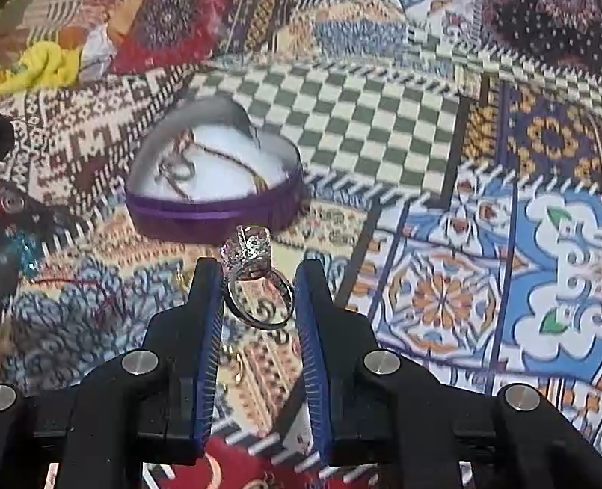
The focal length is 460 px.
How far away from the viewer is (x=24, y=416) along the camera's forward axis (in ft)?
0.216

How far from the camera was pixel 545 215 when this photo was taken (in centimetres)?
25.4

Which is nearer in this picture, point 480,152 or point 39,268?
point 39,268

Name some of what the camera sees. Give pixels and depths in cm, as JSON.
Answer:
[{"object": "stone", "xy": [245, 248], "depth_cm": 15.9}, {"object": "tin", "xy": [213, 216], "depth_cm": 24.1}]

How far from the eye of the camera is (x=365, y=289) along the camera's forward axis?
237mm

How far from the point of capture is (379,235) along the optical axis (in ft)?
0.842

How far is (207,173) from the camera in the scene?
0.853 ft

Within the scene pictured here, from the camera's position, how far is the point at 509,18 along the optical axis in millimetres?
512

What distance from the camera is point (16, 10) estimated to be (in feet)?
3.040

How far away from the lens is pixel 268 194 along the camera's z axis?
0.788 ft

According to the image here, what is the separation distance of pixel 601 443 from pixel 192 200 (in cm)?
25.1

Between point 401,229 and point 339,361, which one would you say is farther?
point 401,229

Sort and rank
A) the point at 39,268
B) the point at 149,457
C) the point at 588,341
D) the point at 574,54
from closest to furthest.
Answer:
the point at 149,457
the point at 588,341
the point at 39,268
the point at 574,54

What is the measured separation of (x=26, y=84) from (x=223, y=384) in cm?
57.2

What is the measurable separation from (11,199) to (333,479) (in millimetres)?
278

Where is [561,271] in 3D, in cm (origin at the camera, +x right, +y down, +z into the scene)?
(14.6, 2.1, 23.0)

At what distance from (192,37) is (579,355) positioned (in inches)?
22.49

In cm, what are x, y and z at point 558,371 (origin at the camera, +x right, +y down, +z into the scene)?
(12.6, 6.7, 19.6)
